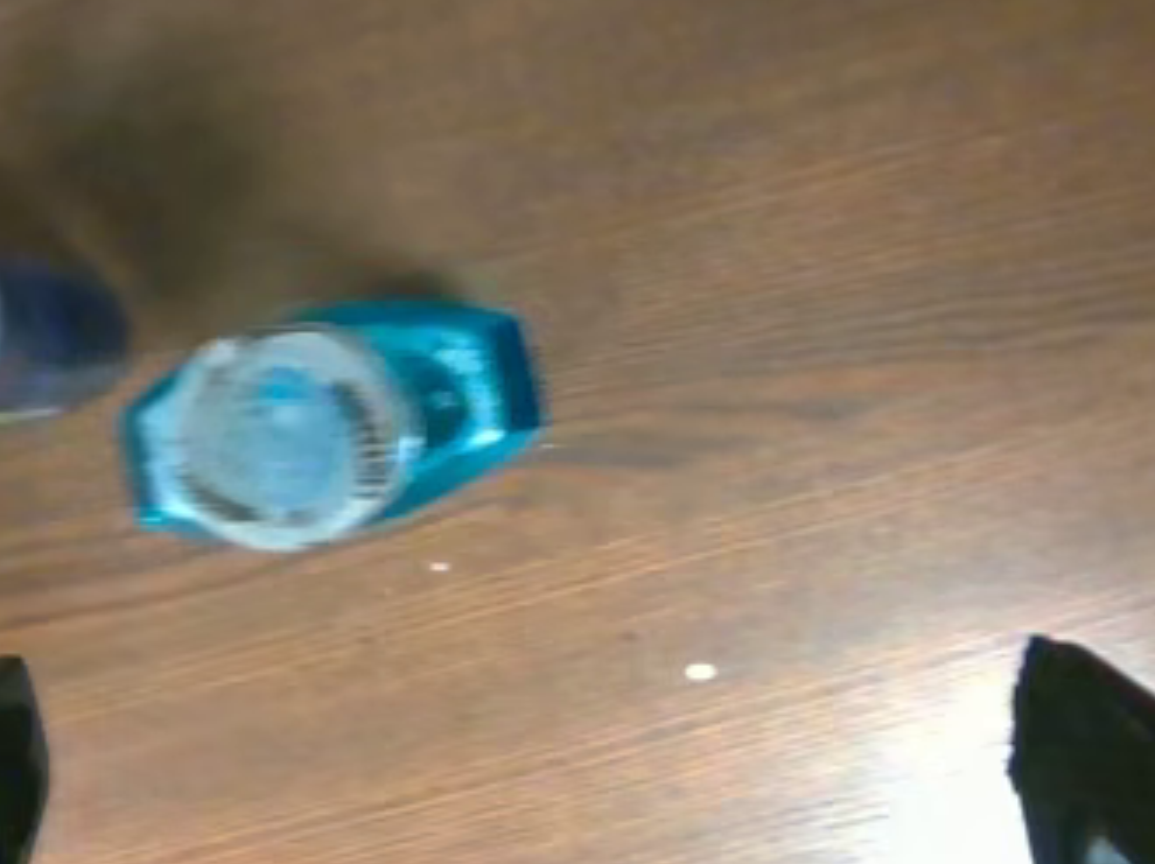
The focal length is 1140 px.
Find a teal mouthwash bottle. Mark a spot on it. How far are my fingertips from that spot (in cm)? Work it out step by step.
Where the fingertips would meet: at (484, 721), depth: about 9.5 cm
Teal mouthwash bottle: at (330, 418), depth: about 15.1 cm
Ahead = object depth - fingertip depth = 15.1 - 9.5 = 5.6 cm
Right of the fingertips: about -2.1 cm
Down from the fingertips: about -2.0 cm
Total distance = sqrt(ahead^2 + right^2 + down^2) = sqrt(5.6^2 + (-2.1)^2 + (-2.0)^2) = 6.3 cm
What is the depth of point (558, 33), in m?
0.335
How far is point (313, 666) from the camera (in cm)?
32.0
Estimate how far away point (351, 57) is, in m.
0.334
